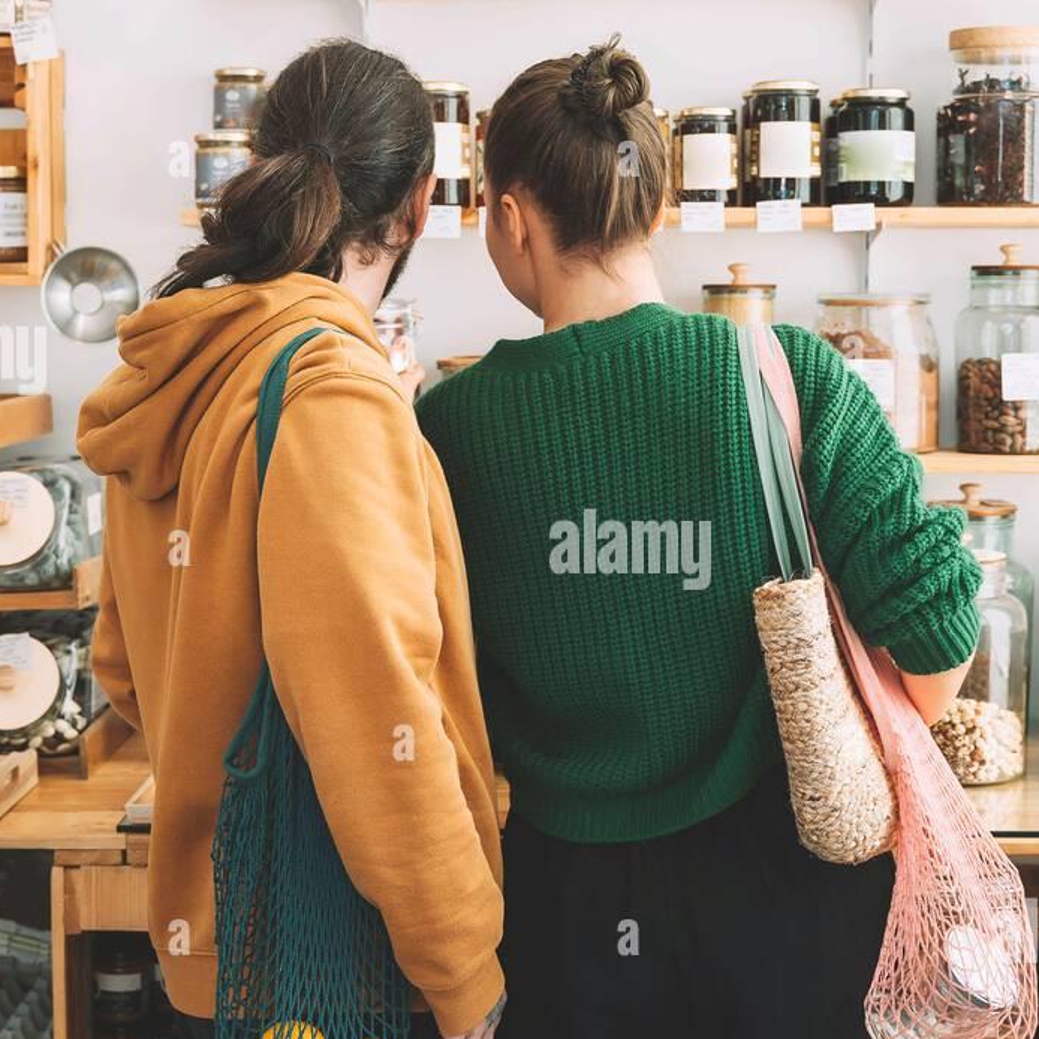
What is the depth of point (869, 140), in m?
2.420
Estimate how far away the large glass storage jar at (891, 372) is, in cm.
247.3
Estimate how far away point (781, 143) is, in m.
2.420
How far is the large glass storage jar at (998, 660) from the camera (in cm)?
240.6
